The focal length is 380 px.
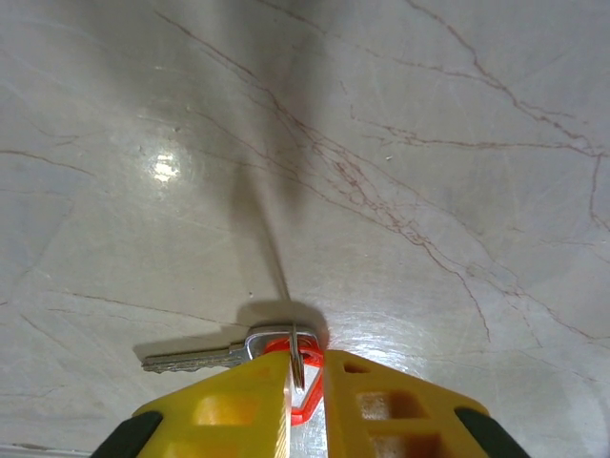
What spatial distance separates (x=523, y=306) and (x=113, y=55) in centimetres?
10.9

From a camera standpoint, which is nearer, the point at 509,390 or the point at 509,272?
the point at 509,272

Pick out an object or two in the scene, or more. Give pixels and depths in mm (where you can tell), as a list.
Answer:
- table (429,143): 71 mm
- small red plastic keyring (303,412)
- flat silver key (191,360): 111 mm

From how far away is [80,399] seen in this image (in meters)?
0.12

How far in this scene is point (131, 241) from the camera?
0.276 feet

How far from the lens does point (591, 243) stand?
0.09 meters

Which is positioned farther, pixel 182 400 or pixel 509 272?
pixel 509 272

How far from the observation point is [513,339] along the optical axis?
0.352ft

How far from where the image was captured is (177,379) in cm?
11.8

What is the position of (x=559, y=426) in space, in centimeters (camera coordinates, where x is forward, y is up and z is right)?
(13.9, -7.3, 9.7)

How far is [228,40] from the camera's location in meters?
0.06

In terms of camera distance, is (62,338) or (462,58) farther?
(62,338)

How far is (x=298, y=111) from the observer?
0.219 ft

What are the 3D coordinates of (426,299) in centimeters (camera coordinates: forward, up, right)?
(9.7, -1.8, 3.3)

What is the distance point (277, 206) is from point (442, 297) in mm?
50

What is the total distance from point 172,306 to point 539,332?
102 mm

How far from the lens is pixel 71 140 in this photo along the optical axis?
0.228ft
